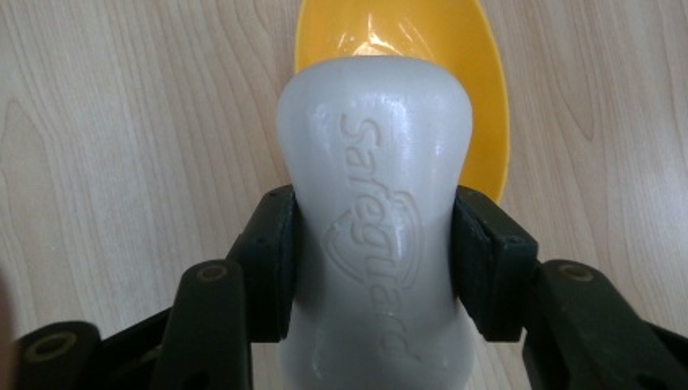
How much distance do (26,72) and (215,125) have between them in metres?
0.094

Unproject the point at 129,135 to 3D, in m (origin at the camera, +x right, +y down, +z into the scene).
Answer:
(-0.106, -0.029, 0.173)

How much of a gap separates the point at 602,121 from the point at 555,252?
0.074 metres

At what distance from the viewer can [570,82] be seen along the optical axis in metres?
0.184

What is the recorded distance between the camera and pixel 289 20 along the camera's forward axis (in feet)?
0.582

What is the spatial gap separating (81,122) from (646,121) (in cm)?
29.0

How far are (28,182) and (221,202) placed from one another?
94 mm

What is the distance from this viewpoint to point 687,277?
185mm

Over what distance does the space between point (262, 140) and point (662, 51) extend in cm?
21.6

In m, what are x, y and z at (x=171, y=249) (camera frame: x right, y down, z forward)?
(-0.085, 0.027, 0.174)

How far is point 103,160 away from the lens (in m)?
0.173

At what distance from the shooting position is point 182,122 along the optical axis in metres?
0.174

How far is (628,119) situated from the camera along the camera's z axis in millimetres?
185

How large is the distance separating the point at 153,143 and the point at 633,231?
0.251 meters

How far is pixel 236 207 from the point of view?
176mm

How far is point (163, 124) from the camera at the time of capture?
17.4 cm

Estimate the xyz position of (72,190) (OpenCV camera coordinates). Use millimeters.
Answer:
(-134, -2, 172)

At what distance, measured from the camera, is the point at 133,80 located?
17.3 centimetres
